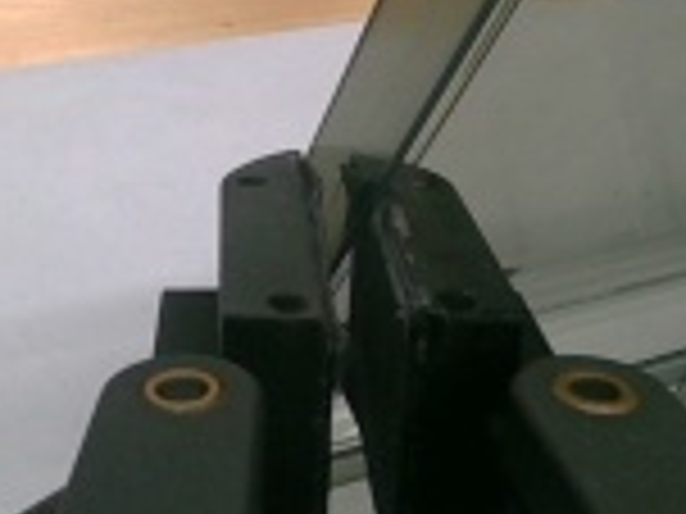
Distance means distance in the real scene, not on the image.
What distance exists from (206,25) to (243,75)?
0.243ft

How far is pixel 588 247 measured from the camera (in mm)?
190

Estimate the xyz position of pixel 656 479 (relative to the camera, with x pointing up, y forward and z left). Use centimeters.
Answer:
(-1.4, 6.7, -2.0)

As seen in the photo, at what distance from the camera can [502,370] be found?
82 mm

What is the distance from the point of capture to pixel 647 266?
203mm

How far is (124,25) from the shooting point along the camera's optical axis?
1.246 feet

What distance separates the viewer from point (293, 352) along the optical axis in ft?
0.265

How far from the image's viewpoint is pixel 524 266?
0.184 metres

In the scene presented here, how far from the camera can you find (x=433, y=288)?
84 mm

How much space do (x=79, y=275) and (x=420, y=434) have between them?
0.577 ft

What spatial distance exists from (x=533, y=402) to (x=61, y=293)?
183 millimetres

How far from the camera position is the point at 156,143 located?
289 mm

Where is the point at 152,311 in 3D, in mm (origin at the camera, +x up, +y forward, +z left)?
(-13, 237, 47)

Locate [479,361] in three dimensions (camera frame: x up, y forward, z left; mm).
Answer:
(-8, 81, -11)

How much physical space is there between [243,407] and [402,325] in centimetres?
1.8

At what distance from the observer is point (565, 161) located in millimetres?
161
